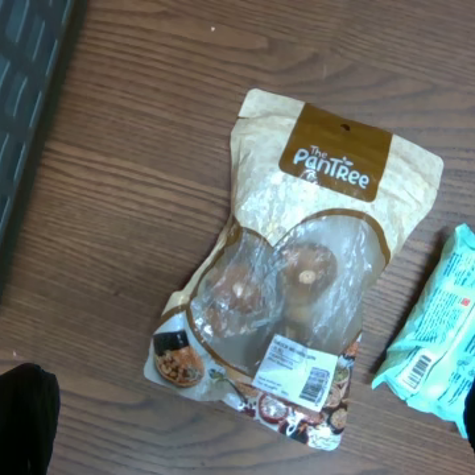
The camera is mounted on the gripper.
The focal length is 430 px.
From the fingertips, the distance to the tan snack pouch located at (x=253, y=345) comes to 192mm.
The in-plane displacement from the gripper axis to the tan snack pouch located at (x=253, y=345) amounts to 2mm to the left and 116mm down.
